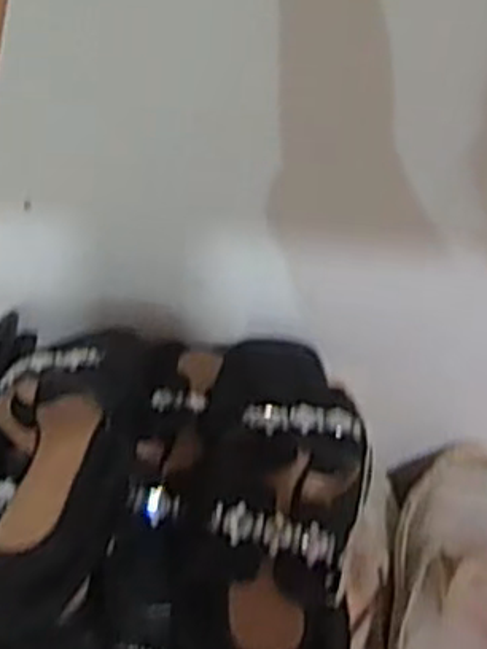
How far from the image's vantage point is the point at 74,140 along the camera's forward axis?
71.1 centimetres

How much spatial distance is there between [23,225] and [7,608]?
0.310 metres

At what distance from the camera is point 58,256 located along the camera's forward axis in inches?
30.22

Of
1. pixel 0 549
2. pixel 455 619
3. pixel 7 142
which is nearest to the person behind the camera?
pixel 0 549

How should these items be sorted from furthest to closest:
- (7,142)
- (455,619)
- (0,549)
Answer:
(7,142) > (455,619) > (0,549)

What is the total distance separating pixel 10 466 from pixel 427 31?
0.400 metres

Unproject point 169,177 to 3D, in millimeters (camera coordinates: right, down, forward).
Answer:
(-59, -117, 726)

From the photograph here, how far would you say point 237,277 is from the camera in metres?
0.748

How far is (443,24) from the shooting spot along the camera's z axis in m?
0.563

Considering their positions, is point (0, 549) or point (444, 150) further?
point (444, 150)

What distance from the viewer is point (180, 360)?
0.748 meters

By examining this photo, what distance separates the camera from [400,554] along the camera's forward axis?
0.708 metres

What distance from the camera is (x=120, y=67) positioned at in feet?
2.245

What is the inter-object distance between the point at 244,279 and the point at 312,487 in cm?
18.0

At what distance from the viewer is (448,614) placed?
0.622m

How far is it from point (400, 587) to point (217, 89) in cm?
38.5

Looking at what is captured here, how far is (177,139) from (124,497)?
274mm

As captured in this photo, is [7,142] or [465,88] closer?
[465,88]

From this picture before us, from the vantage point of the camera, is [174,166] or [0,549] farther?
[174,166]

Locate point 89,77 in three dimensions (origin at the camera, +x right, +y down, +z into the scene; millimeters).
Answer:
(-117, -189, 689)

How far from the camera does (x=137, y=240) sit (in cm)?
75.0

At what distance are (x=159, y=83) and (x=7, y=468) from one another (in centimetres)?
30.4

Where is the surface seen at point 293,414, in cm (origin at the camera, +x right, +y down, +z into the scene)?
(3.4, 6.1, 65.8)
